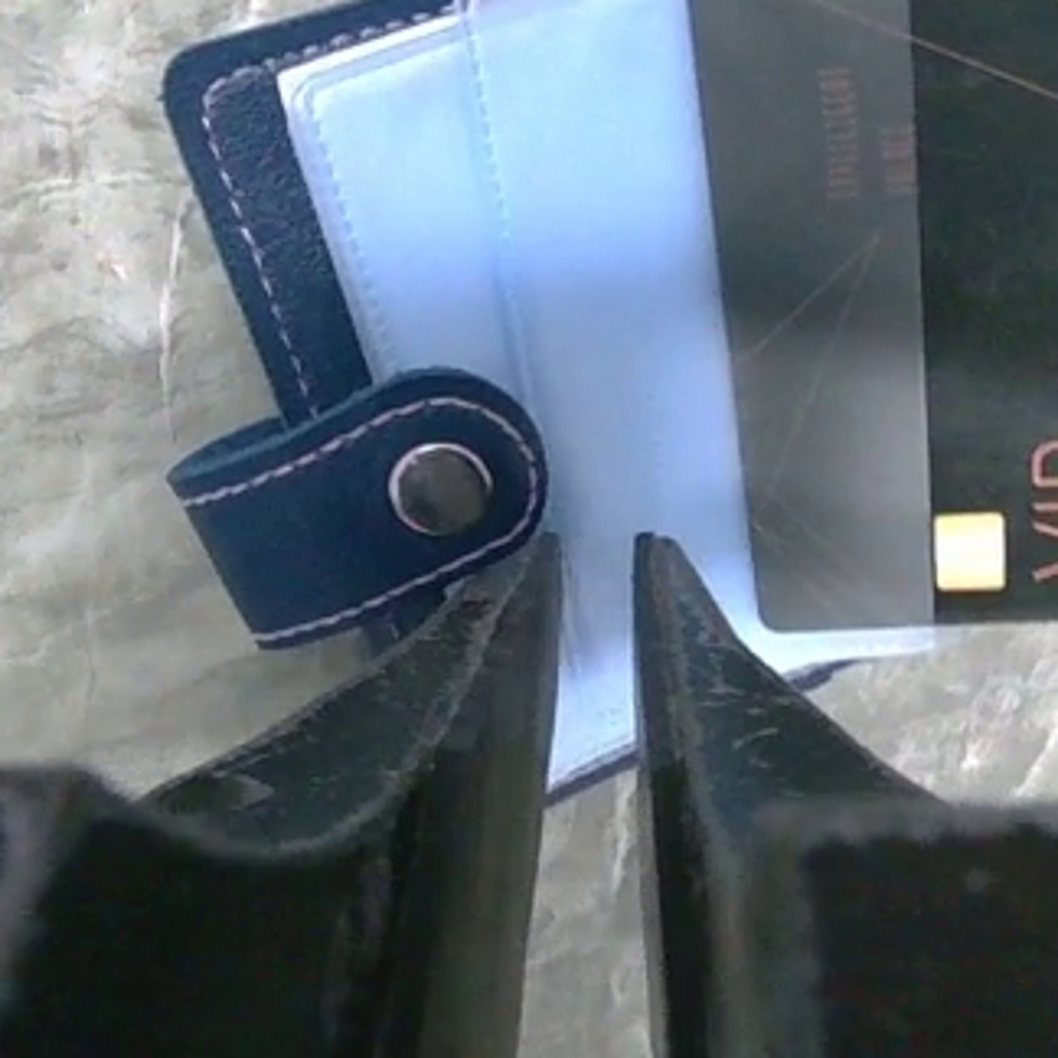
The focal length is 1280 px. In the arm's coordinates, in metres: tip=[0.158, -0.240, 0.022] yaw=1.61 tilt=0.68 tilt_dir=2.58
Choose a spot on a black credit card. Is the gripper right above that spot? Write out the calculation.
Black credit card: at (955, 119)
Where the gripper would land: (624, 546)
Offset right in the picture ~ 0.034 m
Offset up in the picture ~ 0.052 m
Picture right, in the arm's axes = (cos(yaw), sin(yaw)) = (cos(1.61), sin(1.61)) = (-0.039, 0.999)
Picture up, in the arm's axes = (-sin(yaw), cos(yaw)) = (-0.999, -0.039)
Move = offset right * picture right + offset up * picture up = 0.034 * (-0.039, 0.999) + 0.052 * (-0.999, -0.039) = (-0.053, 0.032) m
Target = tip + move = (0.158, -0.240) + (-0.053, 0.032) = (0.105, -0.208) m
Distance to move = sqrt((-0.053)**2 + 0.032**2) = 0.062 m
Lined up (within 0.02 m)? 0.062 >= 0.02, so no
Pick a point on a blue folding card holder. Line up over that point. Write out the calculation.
Blue folding card holder: at (445, 174)
Where the gripper would land: (624, 546)
Offset right in the picture ~ -0.020 m
Offset up in the picture ~ 0.047 m
Picture right, in the arm's axes = (cos(yaw), sin(yaw)) = (cos(1.61), sin(1.61)) = (-0.039, 0.999)
Picture up, in the arm's axes = (-sin(yaw), cos(yaw)) = (-0.999, -0.039)
Move = offset right * picture right + offset up * picture up = -0.020 * (-0.039, 0.999) + 0.047 * (-0.999, -0.039) = (-0.046, -0.022) m
Target = tip + move = (0.158, -0.240) + (-0.046, -0.022) = (0.112, -0.262) m
Distance to move = sqrt((-0.046)**2 + (-0.022)**2) = 0.051 m
Lined up already (within 0.02 m)? 0.051 >= 0.02, so no
